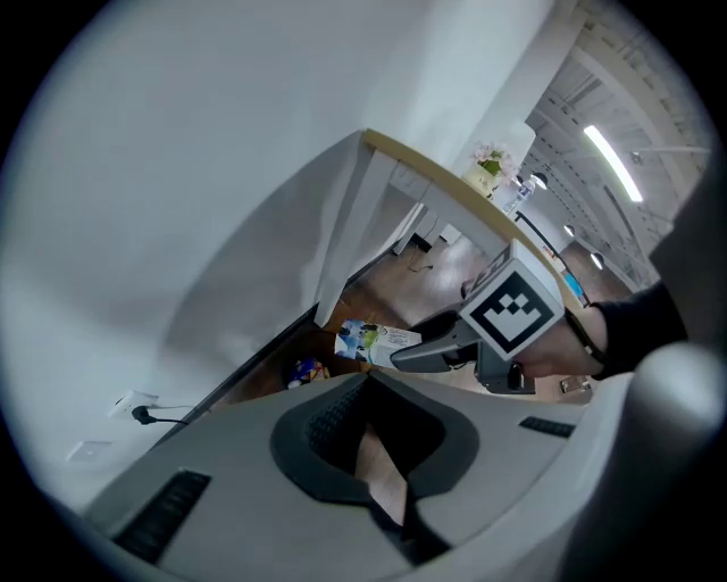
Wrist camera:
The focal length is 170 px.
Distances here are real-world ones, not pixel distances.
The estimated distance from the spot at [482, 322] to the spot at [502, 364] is 5.8 cm.
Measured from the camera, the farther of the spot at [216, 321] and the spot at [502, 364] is the spot at [216, 321].
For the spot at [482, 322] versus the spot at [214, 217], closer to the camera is the spot at [482, 322].
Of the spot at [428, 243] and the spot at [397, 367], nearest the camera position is the spot at [397, 367].
